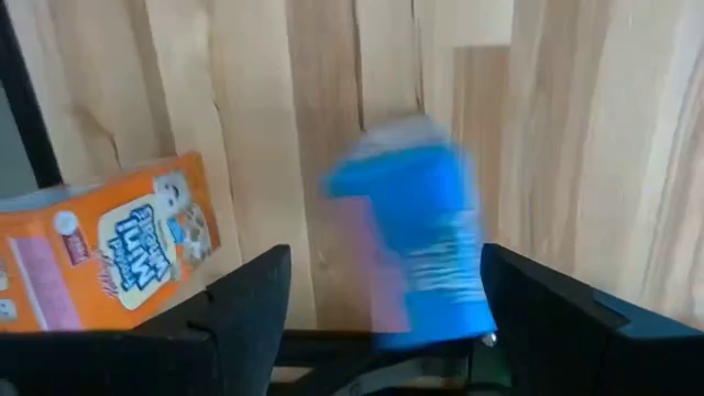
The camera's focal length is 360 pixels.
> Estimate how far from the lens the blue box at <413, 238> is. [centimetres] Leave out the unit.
12.6
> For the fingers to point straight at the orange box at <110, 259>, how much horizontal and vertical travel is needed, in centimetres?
12.9 to the left / 3.0 down
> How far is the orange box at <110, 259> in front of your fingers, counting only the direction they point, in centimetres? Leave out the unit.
5.1
